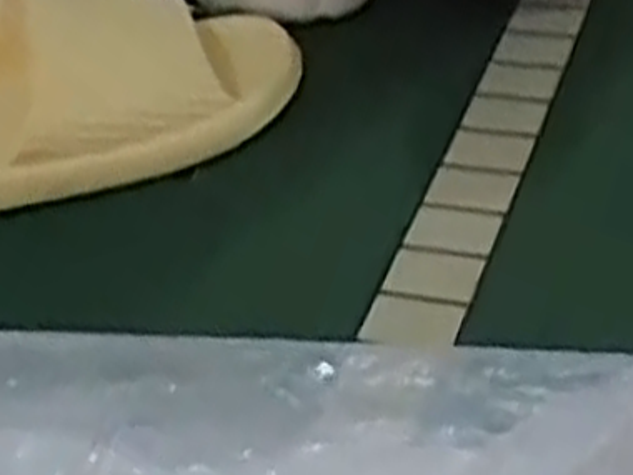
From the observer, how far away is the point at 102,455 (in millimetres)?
469

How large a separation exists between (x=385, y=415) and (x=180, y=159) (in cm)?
20.2

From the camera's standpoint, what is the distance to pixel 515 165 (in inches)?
24.98

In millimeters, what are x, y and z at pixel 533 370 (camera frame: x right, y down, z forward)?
(83, 51, 500)

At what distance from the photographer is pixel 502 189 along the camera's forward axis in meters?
0.616

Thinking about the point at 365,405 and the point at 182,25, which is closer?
the point at 365,405

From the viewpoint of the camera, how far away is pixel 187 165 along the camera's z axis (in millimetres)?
642

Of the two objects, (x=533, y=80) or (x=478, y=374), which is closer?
(x=478, y=374)

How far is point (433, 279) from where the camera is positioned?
56.8 centimetres

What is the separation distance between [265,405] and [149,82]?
219 mm

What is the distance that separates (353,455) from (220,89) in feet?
0.879

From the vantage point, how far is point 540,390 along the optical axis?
1.615 feet

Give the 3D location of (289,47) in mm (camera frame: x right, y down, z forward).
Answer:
(-14, -99, 691)

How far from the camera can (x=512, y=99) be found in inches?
26.84

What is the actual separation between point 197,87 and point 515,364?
0.235 meters

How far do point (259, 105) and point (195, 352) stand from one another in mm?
177

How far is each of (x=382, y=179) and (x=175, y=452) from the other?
0.273 m

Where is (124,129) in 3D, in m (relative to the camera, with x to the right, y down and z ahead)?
(-0.091, -0.052, 0.638)

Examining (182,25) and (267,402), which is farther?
(182,25)

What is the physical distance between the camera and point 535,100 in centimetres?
68.4

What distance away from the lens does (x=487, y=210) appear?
0.605 metres
